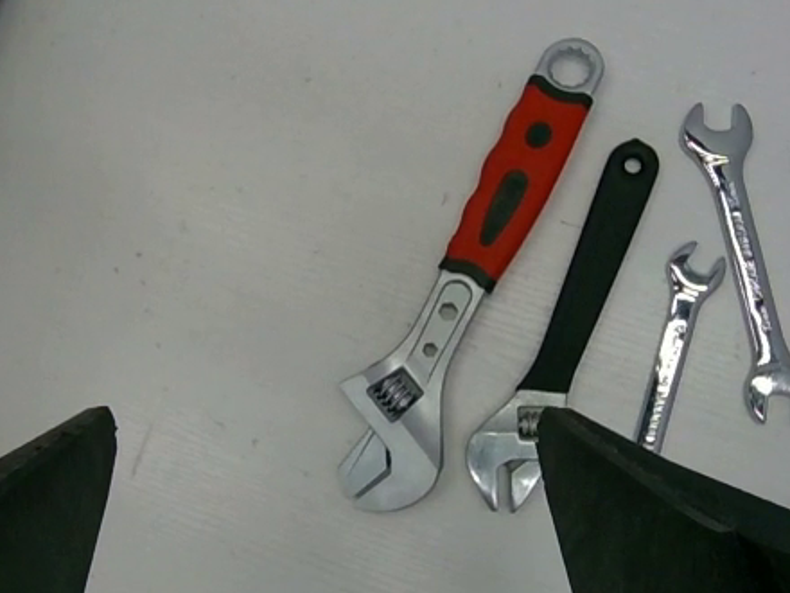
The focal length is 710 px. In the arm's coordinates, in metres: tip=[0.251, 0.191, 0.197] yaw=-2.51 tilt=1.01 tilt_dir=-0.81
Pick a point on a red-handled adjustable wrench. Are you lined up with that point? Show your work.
Red-handled adjustable wrench: at (388, 469)
Spot straight below the gripper: (410, 429)
Error right in the image ≈ -0.011 m
Error up in the image ≈ -0.019 m
Image right, in the arm's axes = (cos(yaw), sin(yaw)) = (cos(-2.51), sin(-2.51)) = (-0.807, -0.590)
Image up, in the arm's axes = (-sin(yaw), cos(yaw)) = (0.590, -0.807)
Move = error right × image right + error up × image up = -0.011 × (-0.807, -0.590) + (-0.019) × (0.590, -0.807) = (-0.002, 0.022) m
Goal = tip + move = (0.251, 0.191) + (-0.002, 0.022) = (0.249, 0.213) m
Length of the move = √((-0.002)² + 0.022²) = 0.022 m
Lined up (within 0.02 m)? 0.022 ≥ 0.02, so no
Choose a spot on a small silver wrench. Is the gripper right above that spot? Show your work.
Small silver wrench: at (692, 286)
Spot straight below the gripper: (410, 429)
Error right in the image ≈ 0.134 m
Error up in the image ≈ 0.065 m
Image right, in the arm's axes = (cos(yaw), sin(yaw)) = (cos(-2.51), sin(-2.51)) = (-0.807, -0.590)
Image up, in the arm's axes = (-sin(yaw), cos(yaw)) = (0.590, -0.807)
Move = error right × image right + error up × image up = 0.134 × (-0.807, -0.590) + 0.065 × (0.590, -0.807) = (-0.070, -0.132) m
Goal = tip + move = (0.251, 0.191) + (-0.070, -0.132) = (0.181, 0.059) m
Length of the move = √((-0.070)² + (-0.132)²) = 0.149 m
Lined up (within 0.02 m)? 0.149 ≥ 0.02, so no
